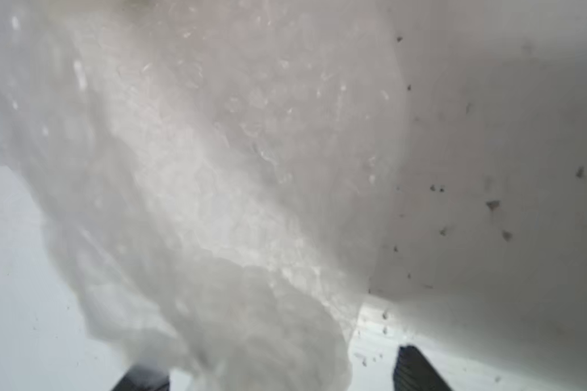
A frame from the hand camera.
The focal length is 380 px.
Looking at this photo, what's the depth of the bubble wrap at 195,120? Roughly is fine. Say it as you would aloud.

Sixteen centimetres.

Tell me the up/down offset of the bubble wrap at 195,120 relative to the end effector's line of sight in the wrist image. Roughly is fine. Say it as you would aloud.

Up three centimetres.

The bubble wrap at 195,120 on the left side of the tool?

Yes.

